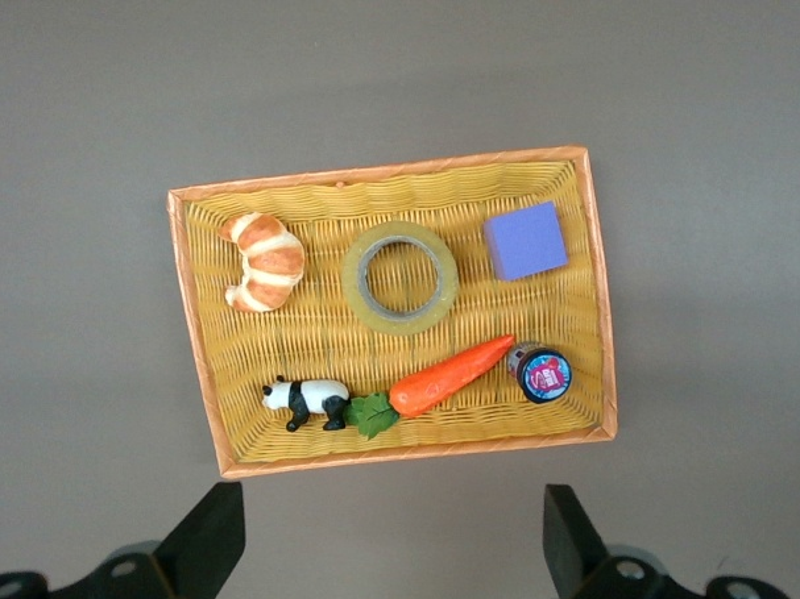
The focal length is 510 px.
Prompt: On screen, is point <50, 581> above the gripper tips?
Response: no

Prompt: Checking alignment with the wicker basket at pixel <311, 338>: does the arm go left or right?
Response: left

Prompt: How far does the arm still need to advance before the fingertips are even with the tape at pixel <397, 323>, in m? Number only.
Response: 0.341

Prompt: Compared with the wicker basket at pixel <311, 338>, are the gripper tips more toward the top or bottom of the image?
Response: bottom

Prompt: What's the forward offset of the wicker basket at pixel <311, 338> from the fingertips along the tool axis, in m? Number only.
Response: 0.385

